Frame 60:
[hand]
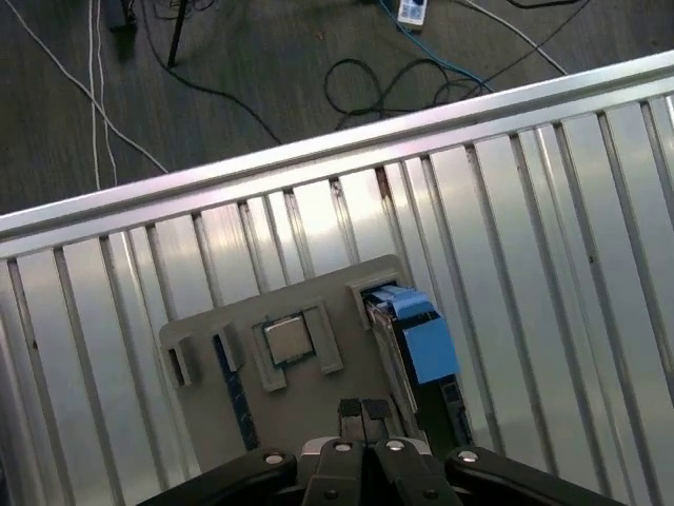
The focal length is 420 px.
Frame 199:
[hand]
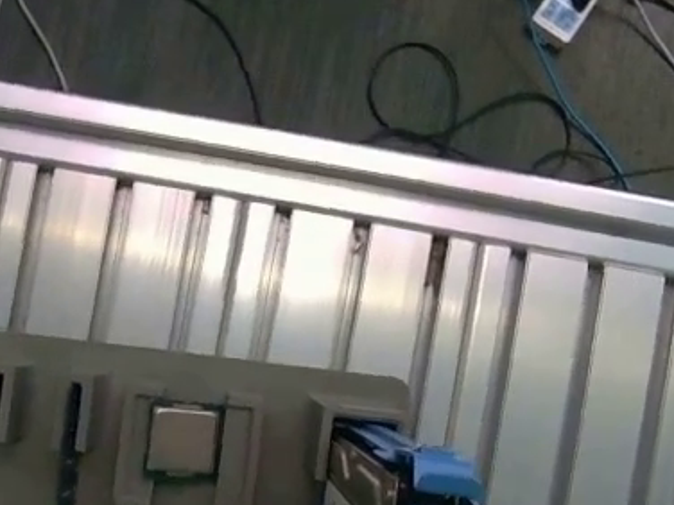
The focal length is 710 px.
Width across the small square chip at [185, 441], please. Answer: About 1.2 inches.
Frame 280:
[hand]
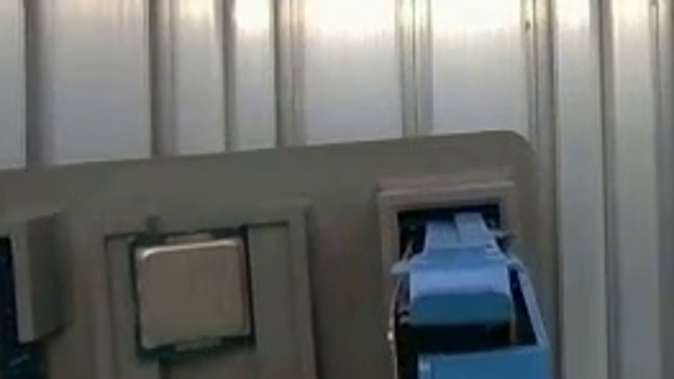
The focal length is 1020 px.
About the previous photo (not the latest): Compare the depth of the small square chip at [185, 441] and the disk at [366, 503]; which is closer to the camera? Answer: The disk.
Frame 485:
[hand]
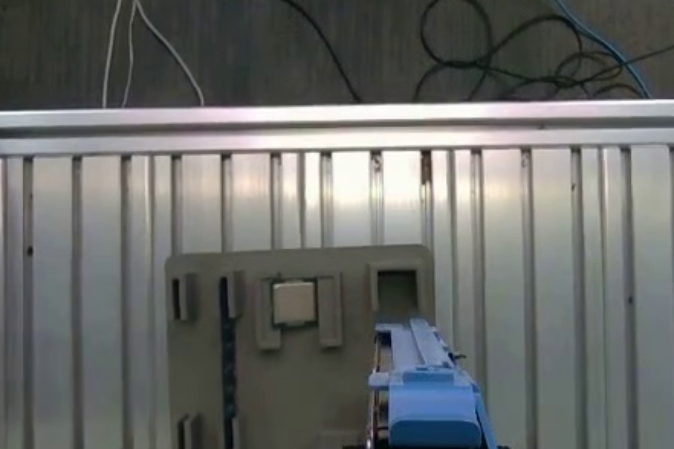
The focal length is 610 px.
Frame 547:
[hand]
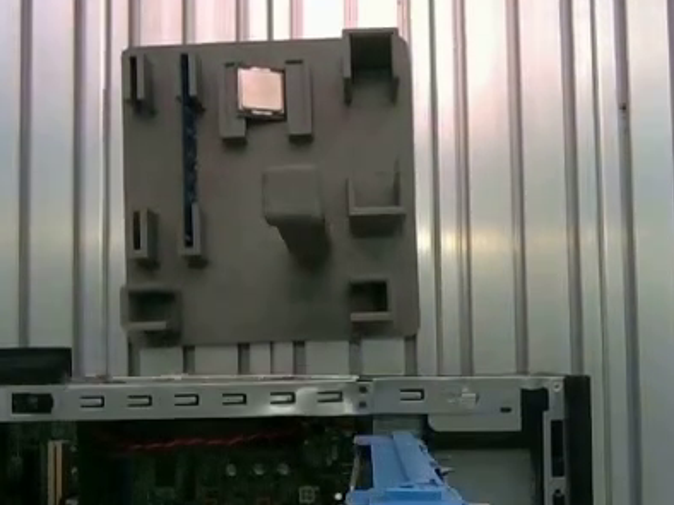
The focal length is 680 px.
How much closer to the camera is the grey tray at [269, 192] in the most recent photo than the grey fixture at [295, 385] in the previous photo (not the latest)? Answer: 4.9 inches.
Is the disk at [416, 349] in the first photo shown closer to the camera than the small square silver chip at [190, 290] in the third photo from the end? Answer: Yes.
